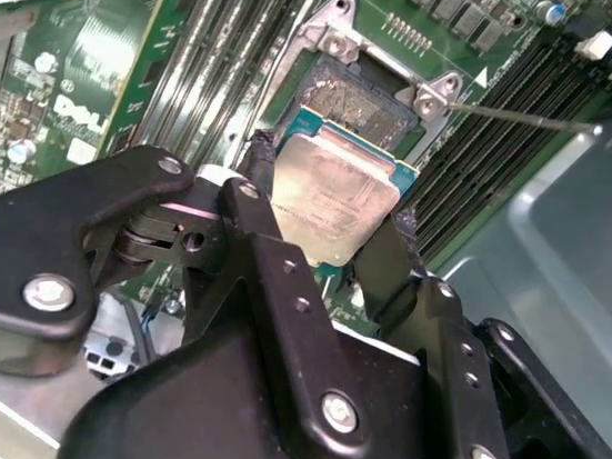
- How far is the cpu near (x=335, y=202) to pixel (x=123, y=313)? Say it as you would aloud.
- one hundred ninety-five millimetres
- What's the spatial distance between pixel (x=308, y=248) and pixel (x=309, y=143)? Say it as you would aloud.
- thirty-nine millimetres
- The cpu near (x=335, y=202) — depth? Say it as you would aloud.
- one hundred forty-six millimetres
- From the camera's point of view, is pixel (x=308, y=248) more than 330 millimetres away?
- nope
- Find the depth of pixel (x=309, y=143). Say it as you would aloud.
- one hundred thirty-five millimetres
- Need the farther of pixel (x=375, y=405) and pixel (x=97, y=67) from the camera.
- pixel (x=97, y=67)
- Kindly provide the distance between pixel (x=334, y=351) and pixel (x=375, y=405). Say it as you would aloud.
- thirteen millimetres
